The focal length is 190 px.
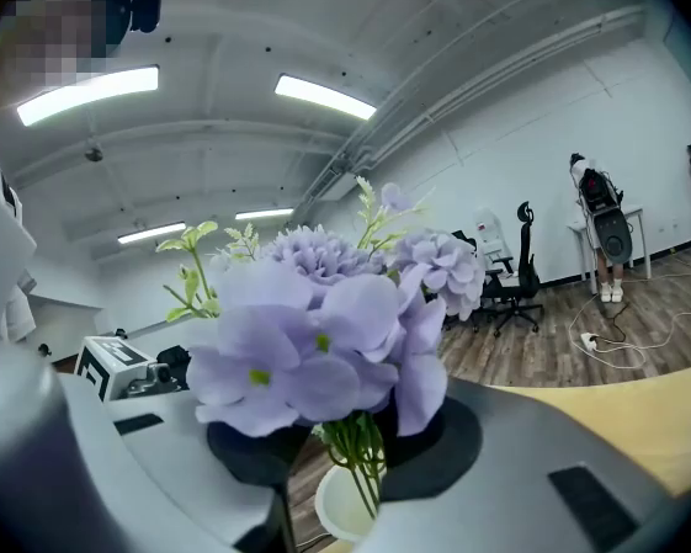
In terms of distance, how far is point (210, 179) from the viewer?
2.954 m

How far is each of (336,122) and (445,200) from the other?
2530 mm

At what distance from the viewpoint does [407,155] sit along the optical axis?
3.268m

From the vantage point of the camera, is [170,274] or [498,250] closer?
[498,250]

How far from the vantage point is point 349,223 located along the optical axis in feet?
16.297

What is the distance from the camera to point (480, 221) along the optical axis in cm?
251.7

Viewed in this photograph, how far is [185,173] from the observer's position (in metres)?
2.495

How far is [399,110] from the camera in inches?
104.49

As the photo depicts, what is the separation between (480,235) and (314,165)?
3769mm

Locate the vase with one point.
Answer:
(341, 511)

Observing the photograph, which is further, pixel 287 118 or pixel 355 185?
pixel 355 185

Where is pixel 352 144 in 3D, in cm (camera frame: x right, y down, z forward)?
(16.0, -264.8, 330.2)

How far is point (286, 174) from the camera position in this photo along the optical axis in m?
3.902

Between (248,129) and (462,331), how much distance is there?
14.516ft

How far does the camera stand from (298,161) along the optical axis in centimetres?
343.5

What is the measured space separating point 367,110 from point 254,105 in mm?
1719

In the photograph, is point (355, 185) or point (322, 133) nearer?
point (322, 133)

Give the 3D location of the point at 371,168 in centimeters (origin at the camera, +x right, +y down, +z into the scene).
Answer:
(54.5, -224.4, 354.4)
